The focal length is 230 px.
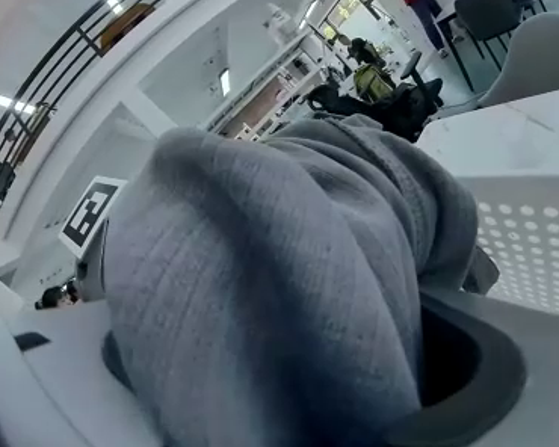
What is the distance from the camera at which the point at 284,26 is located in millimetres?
2088

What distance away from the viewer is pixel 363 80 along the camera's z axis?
1738 millimetres

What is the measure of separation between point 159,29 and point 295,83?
1.658 metres

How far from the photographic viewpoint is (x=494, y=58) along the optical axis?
1.061 metres

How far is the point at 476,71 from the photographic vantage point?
1.527 meters

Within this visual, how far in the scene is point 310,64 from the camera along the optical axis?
2.277 m

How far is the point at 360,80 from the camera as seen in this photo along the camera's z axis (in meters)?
1.768

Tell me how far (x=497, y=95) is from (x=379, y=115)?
82.6 cm

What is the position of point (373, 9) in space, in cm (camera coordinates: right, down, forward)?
(231.3, -526.6, 377.8)

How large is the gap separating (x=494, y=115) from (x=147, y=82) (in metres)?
2.892

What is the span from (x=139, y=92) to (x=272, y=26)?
1773mm

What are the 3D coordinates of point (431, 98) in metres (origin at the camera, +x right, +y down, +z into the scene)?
(1.026, -0.801, 1.170)

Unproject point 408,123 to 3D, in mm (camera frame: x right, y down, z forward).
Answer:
(871, -648, 1274)

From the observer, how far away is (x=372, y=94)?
1.688 meters

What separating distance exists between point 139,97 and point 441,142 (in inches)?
103.19

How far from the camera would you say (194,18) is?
178.9 cm

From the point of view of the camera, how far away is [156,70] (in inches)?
77.22

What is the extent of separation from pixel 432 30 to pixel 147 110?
4.110m
